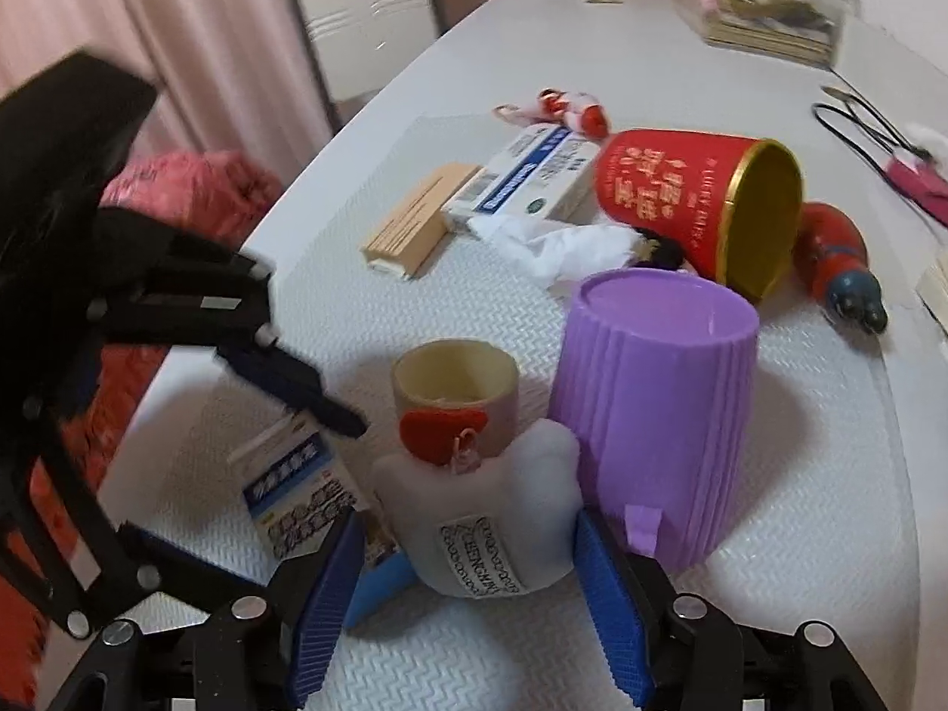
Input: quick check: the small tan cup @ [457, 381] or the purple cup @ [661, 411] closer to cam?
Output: the purple cup
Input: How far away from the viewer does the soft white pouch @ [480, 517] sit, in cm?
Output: 11.0 centimeters
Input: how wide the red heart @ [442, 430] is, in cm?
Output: 2.0 centimeters
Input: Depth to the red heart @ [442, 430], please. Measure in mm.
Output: 123 millimeters
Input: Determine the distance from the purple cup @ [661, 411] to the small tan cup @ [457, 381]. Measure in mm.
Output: 74 millimeters
